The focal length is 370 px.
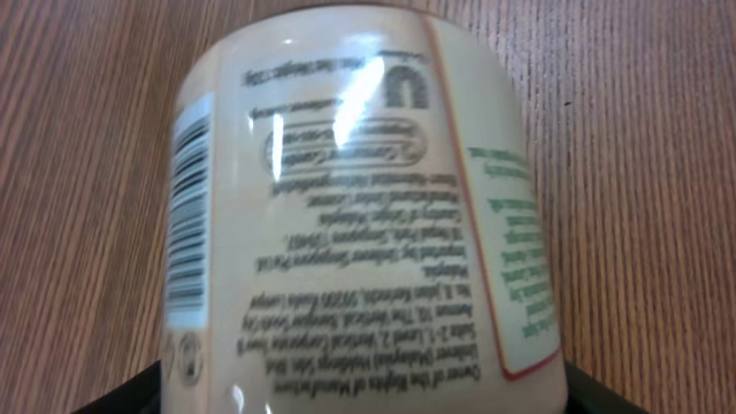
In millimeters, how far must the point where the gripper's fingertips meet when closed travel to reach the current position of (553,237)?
60

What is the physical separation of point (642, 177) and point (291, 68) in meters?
0.103

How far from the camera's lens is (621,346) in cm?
9.7

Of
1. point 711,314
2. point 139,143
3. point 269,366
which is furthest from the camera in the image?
point 139,143

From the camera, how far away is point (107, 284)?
0.115 metres

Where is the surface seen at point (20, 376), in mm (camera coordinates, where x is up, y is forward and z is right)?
(-52, 112, -104)

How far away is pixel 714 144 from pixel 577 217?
0.044 metres

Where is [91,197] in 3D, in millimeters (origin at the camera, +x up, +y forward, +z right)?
(3, 122, -90)

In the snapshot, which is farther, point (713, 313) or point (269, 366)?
point (713, 313)

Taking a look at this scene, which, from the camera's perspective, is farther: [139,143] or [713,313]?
[139,143]

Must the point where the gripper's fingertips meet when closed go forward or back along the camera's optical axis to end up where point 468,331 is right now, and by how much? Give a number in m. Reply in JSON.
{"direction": "back", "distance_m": 0.042}

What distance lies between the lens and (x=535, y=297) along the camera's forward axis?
0.200 feet

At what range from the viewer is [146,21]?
0.444 feet

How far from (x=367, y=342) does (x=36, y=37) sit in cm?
17.3

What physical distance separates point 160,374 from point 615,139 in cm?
12.8

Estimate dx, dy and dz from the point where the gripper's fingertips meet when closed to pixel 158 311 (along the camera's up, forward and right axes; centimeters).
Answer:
(0.3, 1.7, -6.2)

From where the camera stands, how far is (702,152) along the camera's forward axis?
10.5 cm

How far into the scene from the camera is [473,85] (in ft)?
0.209

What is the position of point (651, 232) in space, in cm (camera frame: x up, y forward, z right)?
(-0.7, 10.2, 7.9)

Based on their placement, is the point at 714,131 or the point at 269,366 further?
the point at 714,131

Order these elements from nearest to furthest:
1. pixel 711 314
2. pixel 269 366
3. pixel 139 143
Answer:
pixel 269 366 → pixel 711 314 → pixel 139 143

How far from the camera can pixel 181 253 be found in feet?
0.198

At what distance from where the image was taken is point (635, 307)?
9.8 cm

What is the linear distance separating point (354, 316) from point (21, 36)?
176 mm

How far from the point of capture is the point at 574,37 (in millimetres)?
116

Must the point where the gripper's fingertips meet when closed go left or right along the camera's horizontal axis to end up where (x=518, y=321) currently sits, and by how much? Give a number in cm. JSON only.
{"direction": "right", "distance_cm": 2.4}

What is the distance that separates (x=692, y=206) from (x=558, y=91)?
0.049 metres
